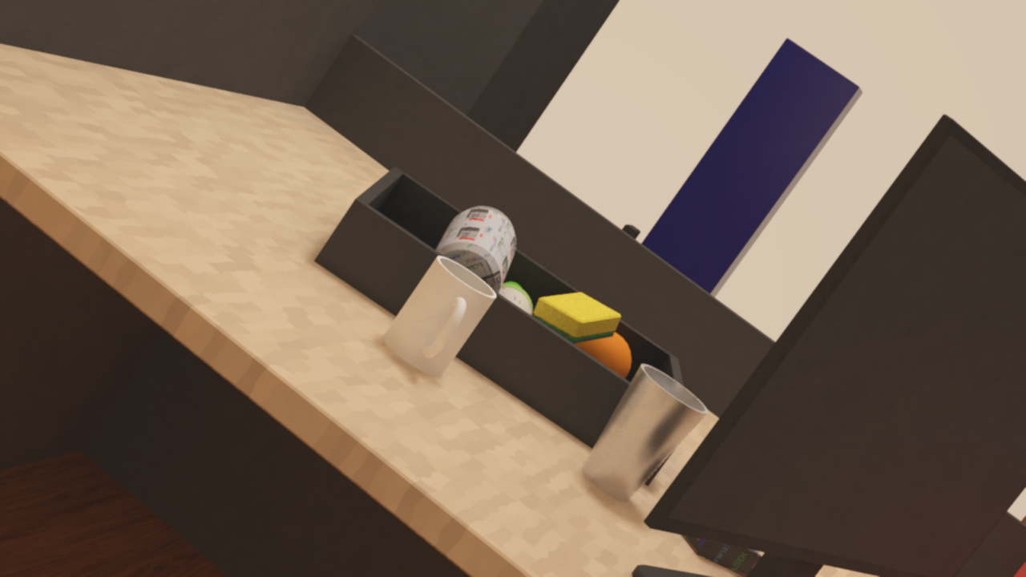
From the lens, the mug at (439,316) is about 1.44 meters away.
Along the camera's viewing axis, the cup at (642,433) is 1.45 meters out.
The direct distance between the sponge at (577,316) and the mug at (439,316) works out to 0.26 meters.
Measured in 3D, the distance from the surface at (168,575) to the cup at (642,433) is 1.01 meters.
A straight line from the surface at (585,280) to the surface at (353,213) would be 0.67 meters long.
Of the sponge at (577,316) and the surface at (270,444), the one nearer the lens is the sponge at (577,316).
